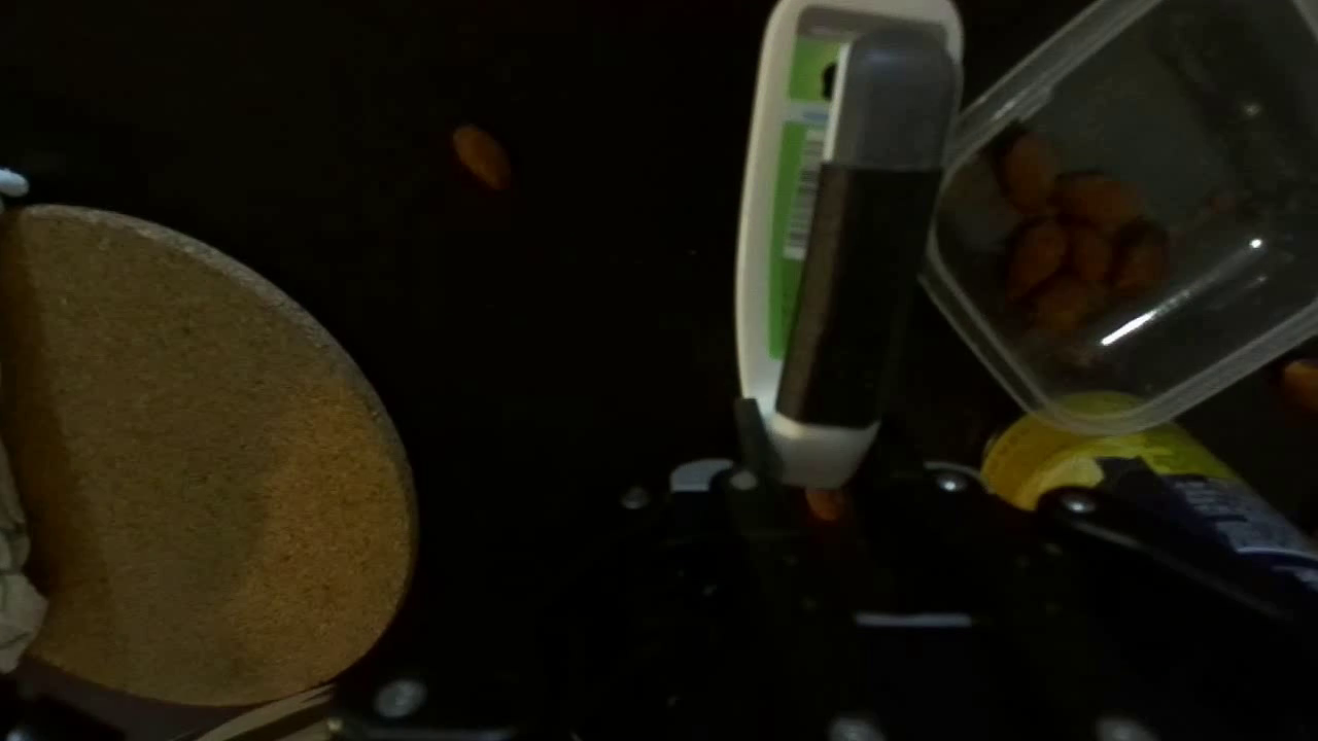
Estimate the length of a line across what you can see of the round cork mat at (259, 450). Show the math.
True size: about 12.4 cm
Edges: (14, 461), (401, 445)
Apparent size = sqrt((401 - 14)^2 + (461 - 445)^2) = 387 px
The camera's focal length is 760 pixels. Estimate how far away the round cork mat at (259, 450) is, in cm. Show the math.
Distance from the camera = focal length * true size / apparent size = 760 * 12.4 / 387 = 24.4 cm
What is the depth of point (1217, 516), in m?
0.155
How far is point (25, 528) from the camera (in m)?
0.244
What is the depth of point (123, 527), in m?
0.245
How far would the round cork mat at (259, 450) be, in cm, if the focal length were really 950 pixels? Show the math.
Distance from the camera = focal length * true size / apparent size = 950 * 12.4 / 387 = 30.4 cm
